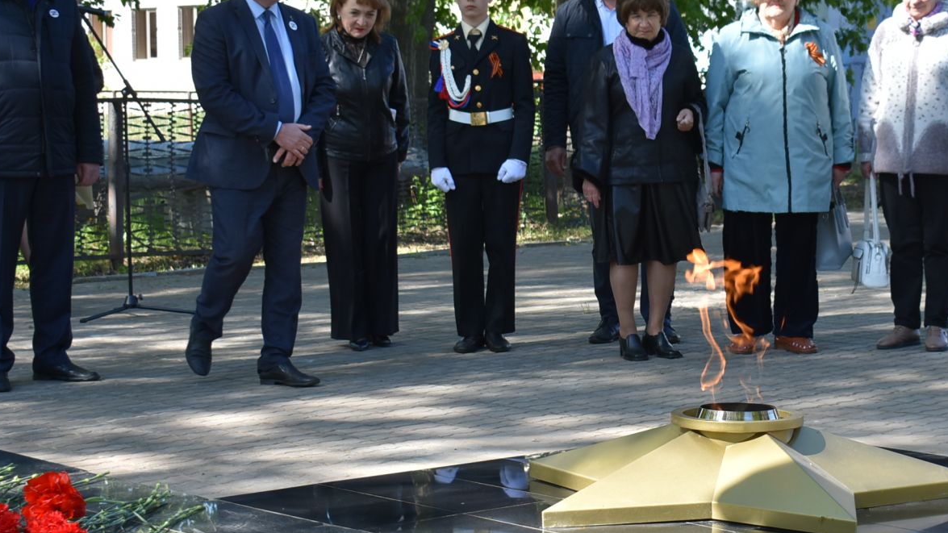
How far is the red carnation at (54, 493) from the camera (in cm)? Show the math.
Opposite edges: (24, 496), (83, 496)
Actual span ≈ 18.0 cm
Apparent span = 83 - 24 = 59 px
Focal length ≈ 1890 px
Depth = focal length × actual span / apparent span = 1890 × 18.0 / 59 = 576.6 cm
